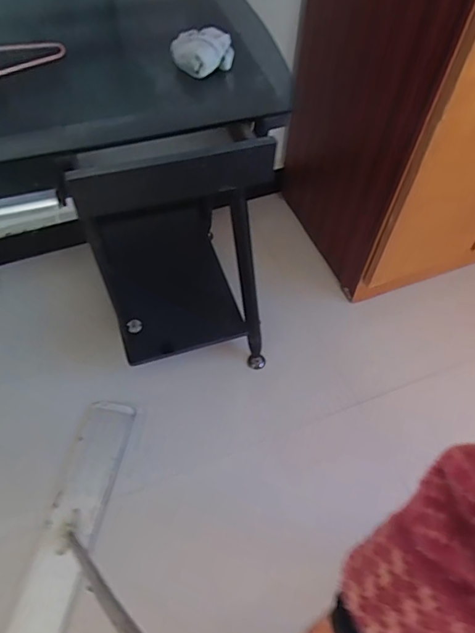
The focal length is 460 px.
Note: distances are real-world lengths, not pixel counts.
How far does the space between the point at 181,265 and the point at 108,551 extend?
679 mm

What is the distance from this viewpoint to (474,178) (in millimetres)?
1053

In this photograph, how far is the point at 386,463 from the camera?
1.201m

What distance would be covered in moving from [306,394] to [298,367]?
0.245 feet

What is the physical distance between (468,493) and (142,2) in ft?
3.377

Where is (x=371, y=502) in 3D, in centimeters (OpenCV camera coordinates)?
(34.1, 47.3, 118.2)

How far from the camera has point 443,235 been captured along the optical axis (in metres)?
1.209

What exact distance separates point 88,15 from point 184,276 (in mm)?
602

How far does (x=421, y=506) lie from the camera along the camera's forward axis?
290 millimetres

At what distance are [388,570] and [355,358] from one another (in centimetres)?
100.7

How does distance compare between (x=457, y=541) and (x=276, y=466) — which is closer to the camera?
(x=457, y=541)

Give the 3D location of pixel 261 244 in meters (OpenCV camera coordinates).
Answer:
(0.071, -0.214, 1.384)

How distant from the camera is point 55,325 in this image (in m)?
1.533

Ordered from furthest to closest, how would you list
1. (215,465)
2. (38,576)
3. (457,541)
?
(215,465) > (38,576) > (457,541)

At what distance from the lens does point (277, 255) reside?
1.397 meters

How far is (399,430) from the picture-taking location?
4.005 feet

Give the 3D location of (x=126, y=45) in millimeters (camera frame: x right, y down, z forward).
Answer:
(-245, -599, 1027)

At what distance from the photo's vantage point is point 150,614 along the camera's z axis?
894 mm

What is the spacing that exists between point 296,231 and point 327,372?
0.538 metres

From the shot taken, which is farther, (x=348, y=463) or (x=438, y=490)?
(x=348, y=463)

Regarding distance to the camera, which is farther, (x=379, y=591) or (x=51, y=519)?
(x=51, y=519)

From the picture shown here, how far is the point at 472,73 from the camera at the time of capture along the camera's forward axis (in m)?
0.765

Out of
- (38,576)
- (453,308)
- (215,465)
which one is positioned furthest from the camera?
(453,308)
